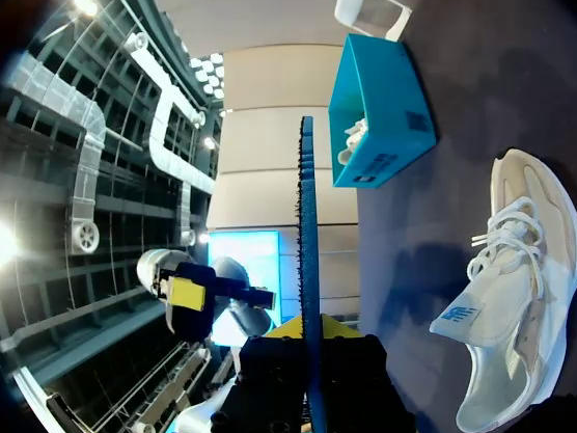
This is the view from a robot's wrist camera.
Need depth of pixel (290, 244) from the camera. Reply in plain English.
Depth: 1.92 m.
What's the z-distance of pixel (230, 194) from the camera? Reply in plain English.
2.15 m.
Is pixel (244, 76) further away from the camera than pixel (144, 141)? Reply YES or NO.
NO
Work out how far pixel (294, 271) is from the camera's viewpoint. Reply in plain English.
Looks like 1.88 m.
How far off is pixel (244, 76) from pixel (290, 244)? Reply in plain English.
Roughly 1.96 m.
For this image, determine the depth of pixel (191, 200). Reply in plain English.
Around 6.34 m.
Tell me how far into the scene pixel (220, 116) sits, measured from the camera. Reply in plain English.
That's 5.90 m.
